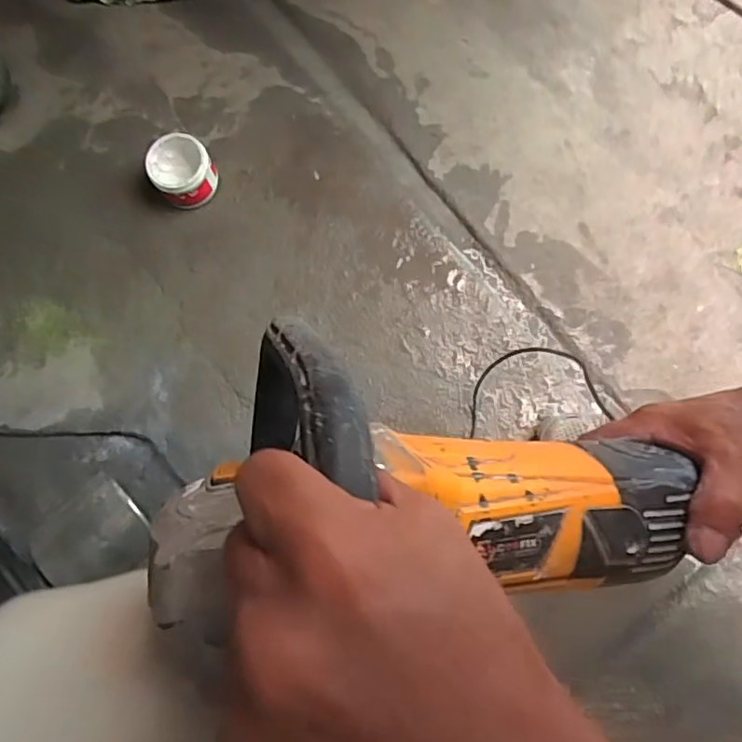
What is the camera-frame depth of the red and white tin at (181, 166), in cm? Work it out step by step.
Opposite edges: (153, 141), (212, 199)
Real size across the line of sight ≈ 15.0 cm
Size in pixels = sqrt((212 - 153)^2 + (199 - 141)^2) = 83 px
Focal length ≈ 590 px
Depth = focal length * real size / size in pixels = 590 * 15.0 / 83 = 106.6 cm
